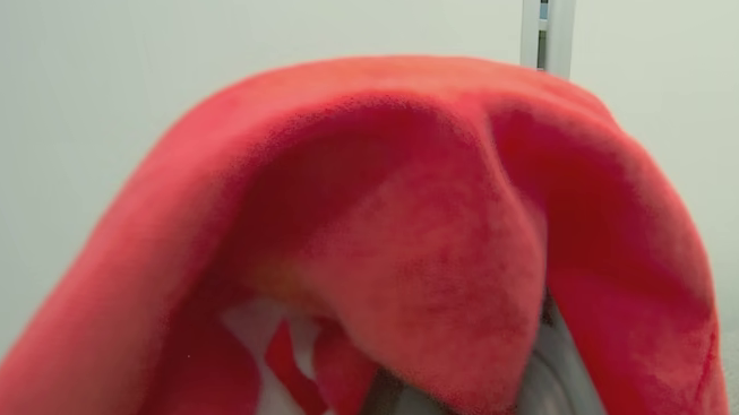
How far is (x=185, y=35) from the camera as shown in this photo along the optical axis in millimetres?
706

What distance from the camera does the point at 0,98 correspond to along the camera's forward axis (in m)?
0.674

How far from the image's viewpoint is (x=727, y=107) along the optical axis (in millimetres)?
920

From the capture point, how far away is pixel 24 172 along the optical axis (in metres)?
0.692

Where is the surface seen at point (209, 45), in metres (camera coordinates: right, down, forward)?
(-0.185, -0.191, 0.714)

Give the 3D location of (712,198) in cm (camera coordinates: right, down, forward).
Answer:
(63.9, -2.1, 94.7)

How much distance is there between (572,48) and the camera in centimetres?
82.8

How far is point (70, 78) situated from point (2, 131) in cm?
9.4

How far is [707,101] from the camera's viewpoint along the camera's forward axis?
906mm

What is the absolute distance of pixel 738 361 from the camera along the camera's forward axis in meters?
0.580

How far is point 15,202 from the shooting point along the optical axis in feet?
2.283

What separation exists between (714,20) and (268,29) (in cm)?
73.2

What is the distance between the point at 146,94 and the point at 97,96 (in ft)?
0.167

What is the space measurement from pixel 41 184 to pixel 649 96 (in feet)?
2.860

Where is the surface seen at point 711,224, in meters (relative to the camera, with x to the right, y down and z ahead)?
(0.645, 0.028, 0.957)

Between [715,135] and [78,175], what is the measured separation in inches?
38.95

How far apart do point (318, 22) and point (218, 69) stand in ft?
0.447

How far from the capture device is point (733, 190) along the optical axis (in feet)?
3.141
